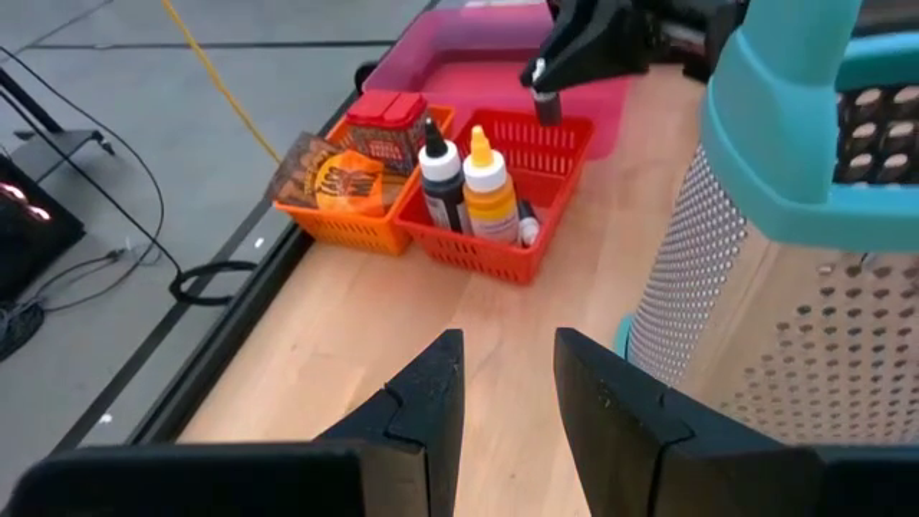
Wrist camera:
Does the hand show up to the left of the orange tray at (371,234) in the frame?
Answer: no
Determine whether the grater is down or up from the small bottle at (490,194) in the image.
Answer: down
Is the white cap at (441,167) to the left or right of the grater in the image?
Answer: left
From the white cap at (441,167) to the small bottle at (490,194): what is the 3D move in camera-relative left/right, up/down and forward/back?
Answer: 3.2cm to the right, 1.9cm down and 0.7cm back
